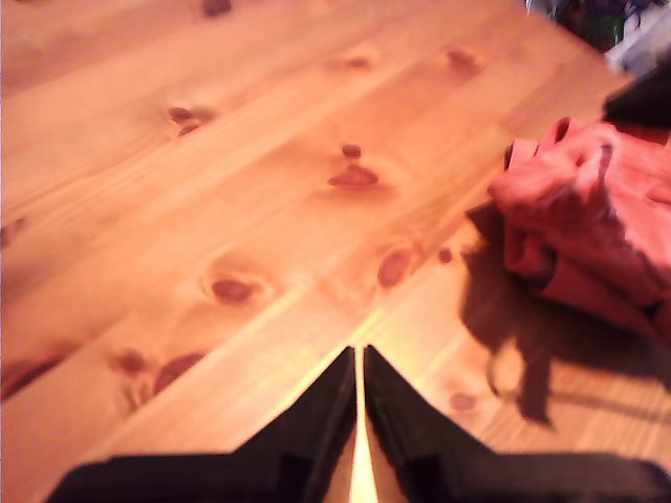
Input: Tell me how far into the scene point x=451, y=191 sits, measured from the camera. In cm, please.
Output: It's about 37.4 centimeters away.
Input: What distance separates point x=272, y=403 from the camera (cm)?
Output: Somewhere near 25.9 centimeters.
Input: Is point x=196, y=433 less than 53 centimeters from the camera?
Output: Yes.
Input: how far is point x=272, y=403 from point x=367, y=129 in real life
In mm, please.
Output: Roughly 236 millimeters.
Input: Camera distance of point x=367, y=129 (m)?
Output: Approximately 0.390 meters.
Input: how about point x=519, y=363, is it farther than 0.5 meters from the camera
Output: No.
